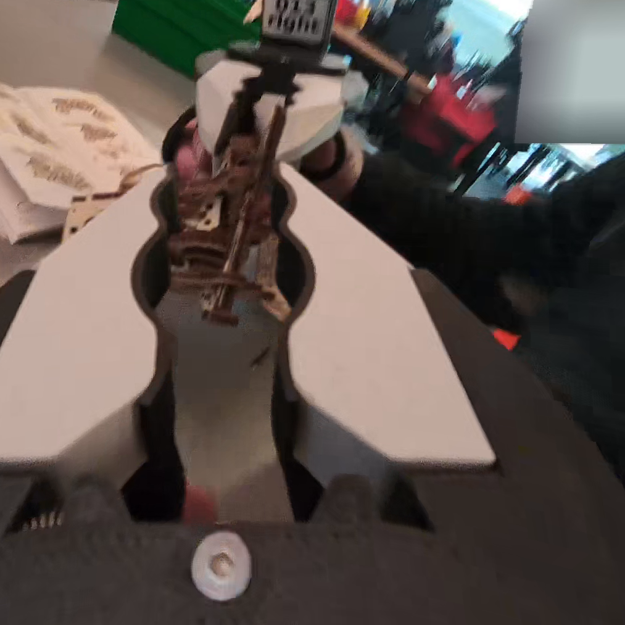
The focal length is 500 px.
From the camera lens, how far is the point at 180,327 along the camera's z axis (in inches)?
11.05

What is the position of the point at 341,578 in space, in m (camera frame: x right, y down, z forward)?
(0.002, 0.025, 0.055)

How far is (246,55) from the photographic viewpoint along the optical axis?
0.25 m

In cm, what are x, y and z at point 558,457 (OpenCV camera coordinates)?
(2.9, 1.6, 7.4)

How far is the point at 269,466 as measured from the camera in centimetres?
25.6

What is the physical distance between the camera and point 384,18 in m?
1.79

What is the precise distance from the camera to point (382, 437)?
0.235ft

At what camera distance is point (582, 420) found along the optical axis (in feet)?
0.91

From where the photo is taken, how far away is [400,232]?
16.01 inches

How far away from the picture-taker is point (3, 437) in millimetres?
63

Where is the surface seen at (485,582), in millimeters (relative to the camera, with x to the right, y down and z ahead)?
(15, 25, 57)

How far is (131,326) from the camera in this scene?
0.08 m
